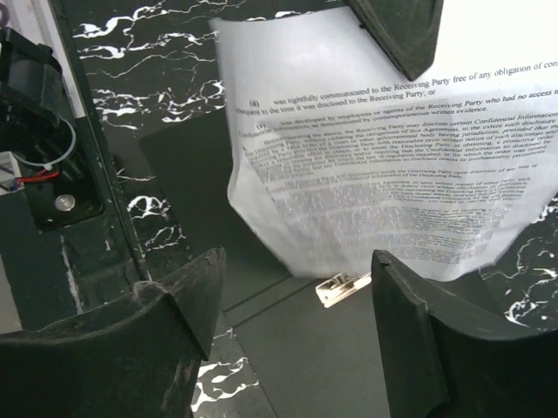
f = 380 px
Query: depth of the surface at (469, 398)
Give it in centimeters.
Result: 5.8
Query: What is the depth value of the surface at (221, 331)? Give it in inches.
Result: 16.7
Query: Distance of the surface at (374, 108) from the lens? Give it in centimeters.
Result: 16.5
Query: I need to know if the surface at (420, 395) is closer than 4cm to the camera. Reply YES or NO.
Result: NO
